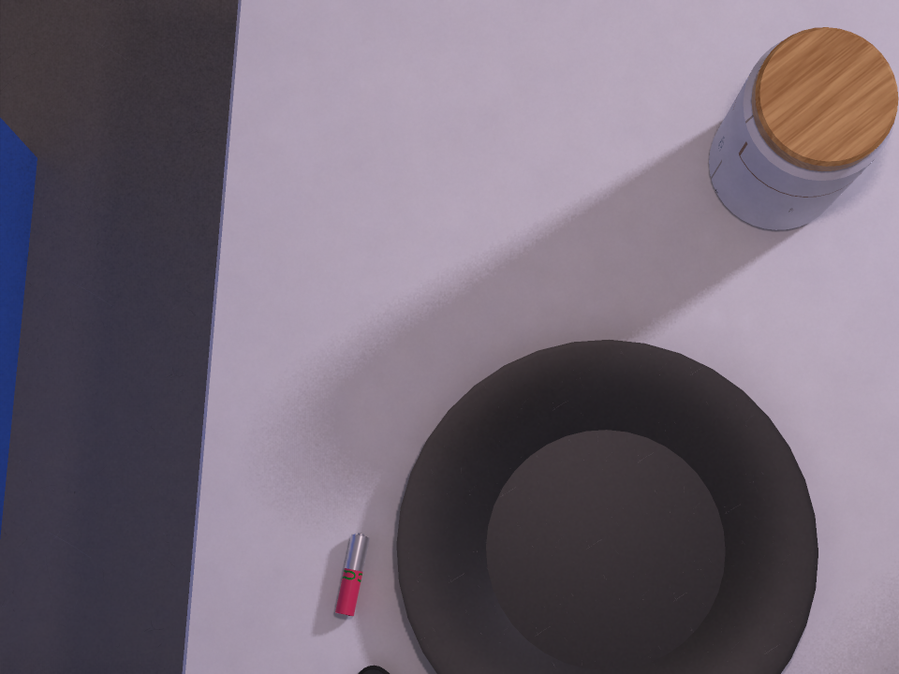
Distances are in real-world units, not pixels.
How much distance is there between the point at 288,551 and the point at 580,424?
17.5 cm

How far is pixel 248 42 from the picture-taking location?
108.2 cm

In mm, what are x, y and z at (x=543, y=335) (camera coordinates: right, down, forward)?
(53, -1, 1058)

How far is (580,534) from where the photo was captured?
1038 millimetres

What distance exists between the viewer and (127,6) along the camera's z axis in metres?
1.73

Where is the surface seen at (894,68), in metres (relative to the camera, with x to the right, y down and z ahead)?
(0.255, -0.153, 1.080)

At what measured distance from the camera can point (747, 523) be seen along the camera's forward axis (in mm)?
1035

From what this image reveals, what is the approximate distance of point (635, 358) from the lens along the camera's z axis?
40.99 inches

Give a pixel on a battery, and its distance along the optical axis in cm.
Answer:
[352,574], 102.9 cm

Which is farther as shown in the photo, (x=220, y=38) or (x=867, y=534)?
(x=220, y=38)

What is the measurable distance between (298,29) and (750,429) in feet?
1.12

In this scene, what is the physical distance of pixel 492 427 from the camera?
1.04 metres

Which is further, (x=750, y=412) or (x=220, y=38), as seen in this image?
(x=220, y=38)

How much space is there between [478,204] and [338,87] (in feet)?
0.34

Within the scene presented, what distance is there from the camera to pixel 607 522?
1.04 meters

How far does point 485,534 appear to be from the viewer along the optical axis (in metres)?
1.04

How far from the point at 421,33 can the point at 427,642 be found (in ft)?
1.13

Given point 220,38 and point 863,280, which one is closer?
point 863,280

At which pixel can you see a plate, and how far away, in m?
(607, 522), 1.039 m
